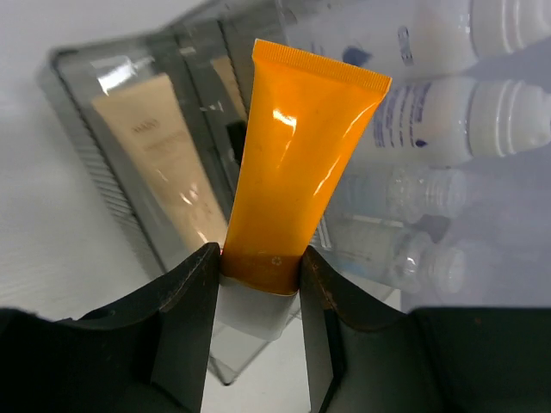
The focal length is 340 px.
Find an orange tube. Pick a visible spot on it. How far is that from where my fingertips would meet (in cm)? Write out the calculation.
Where the fingertips would meet: pixel (259, 250), depth ≈ 14.9 cm
Orange tube: pixel (314, 103), depth ≈ 11.0 cm
Ahead = object depth − fingertip depth = 11.0 − 14.9 = -3.9 cm
Right of the fingertips ≈ 1.9 cm
Down from the fingertips ≈ -5.2 cm
Total distance = √(ahead² + right² + down²) = √((-3.9)² + 1.9² + (-5.2)²) = 6.8 cm
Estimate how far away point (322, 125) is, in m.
0.113
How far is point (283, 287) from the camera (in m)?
0.142
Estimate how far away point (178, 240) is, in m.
0.298
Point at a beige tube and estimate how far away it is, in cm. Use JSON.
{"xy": [142, 115], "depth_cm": 21.1}
